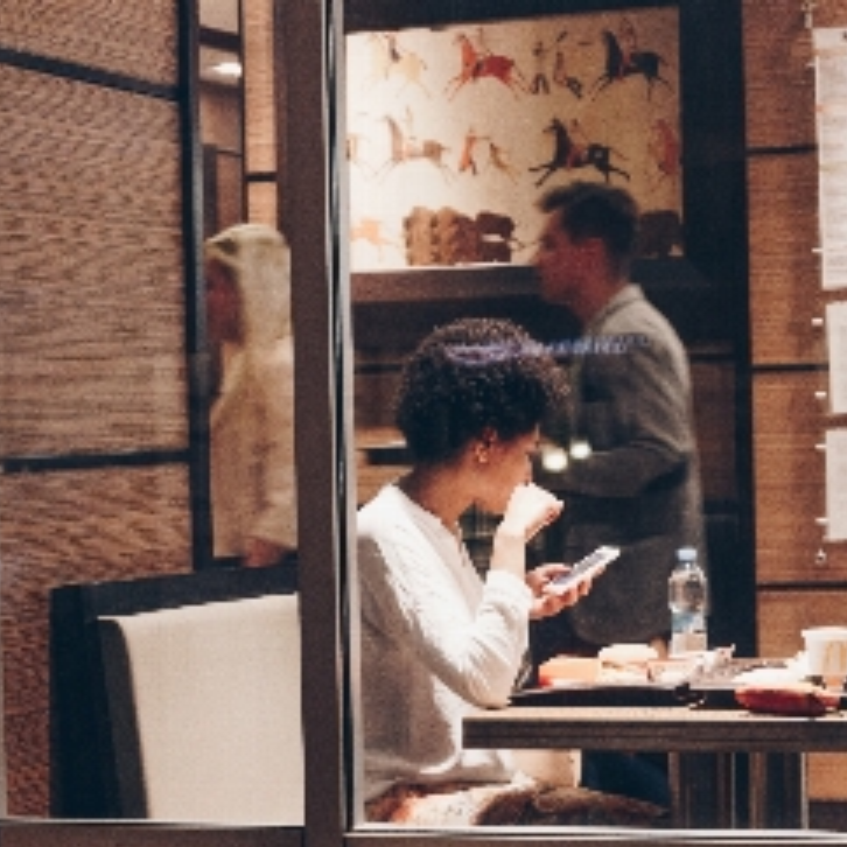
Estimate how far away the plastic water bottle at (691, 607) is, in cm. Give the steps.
Edges: (688, 546), (688, 651)
True size ≈ 27.3 cm
Size in the image = 651 - 546 = 105 px
Focal length ≈ 2280 px
Distance = focal length × true size / size in the image = 2280 × 27.3 / 105 = 592.8 cm
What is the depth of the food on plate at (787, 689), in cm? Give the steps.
Edges: (733, 690), (840, 694)
True size ≈ 19.9 cm
Size in the image = √((840 - 733)² + (694 - 690)²) = 107 px
Distance = focal length × true size / size in the image = 2280 × 19.9 / 107 = 424.0 cm
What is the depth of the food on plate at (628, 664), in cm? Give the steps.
Edges: (597, 658), (659, 659)
True size ≈ 12.9 cm
Size in the image = √((659 - 597)² + (659 - 658)²) = 62 px
Distance = focal length × true size / size in the image = 2280 × 12.9 / 62 = 474.4 cm
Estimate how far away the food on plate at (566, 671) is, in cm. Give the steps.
Edges: (538, 670), (602, 670)
True size ≈ 13.1 cm
Size in the image = 602 - 538 = 64 px
Distance = focal length × true size / size in the image = 2280 × 13.1 / 64 = 466.7 cm
